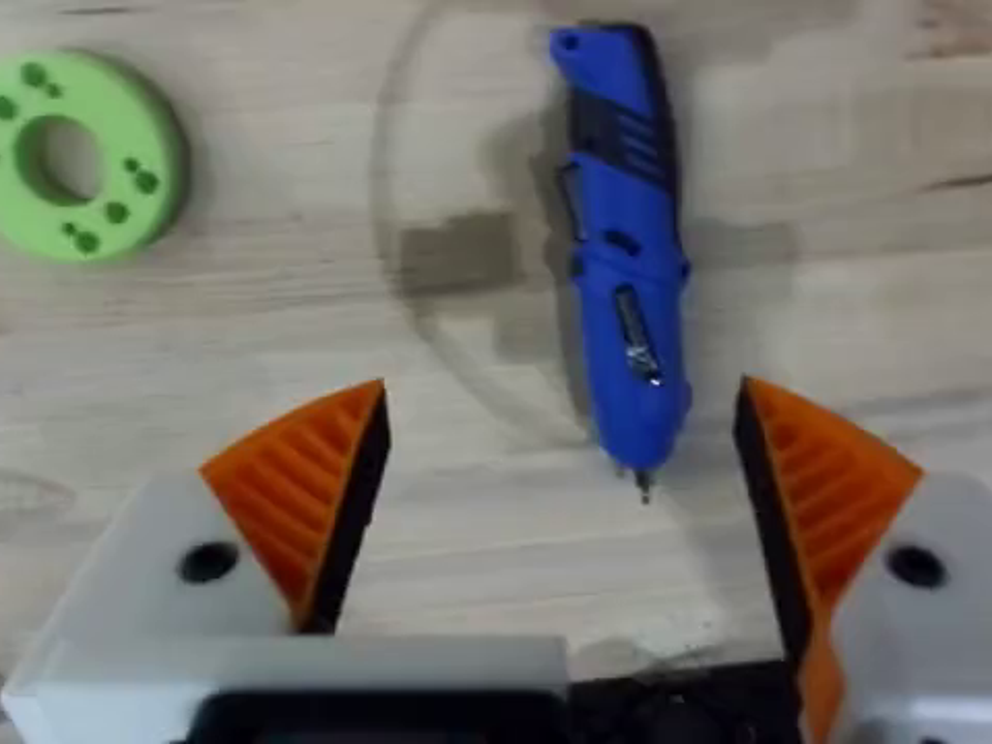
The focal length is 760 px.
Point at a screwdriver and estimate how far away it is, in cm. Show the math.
Pixel: (618, 228)
Endpoints: (570, 266), (685, 255)
Size in the image = sqrt((685 - 570)^2 + (266 - 255)^2) = 116 px
Actual size: about 5.1 cm
Distance = focal length * actual size / size in the image = 760 * 5.1 / 116 = 33.4 cm
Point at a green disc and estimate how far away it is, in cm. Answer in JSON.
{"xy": [69, 153], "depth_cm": 33.5}
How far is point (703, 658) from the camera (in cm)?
44.9
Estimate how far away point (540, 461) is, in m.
0.400
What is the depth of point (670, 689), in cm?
44.2
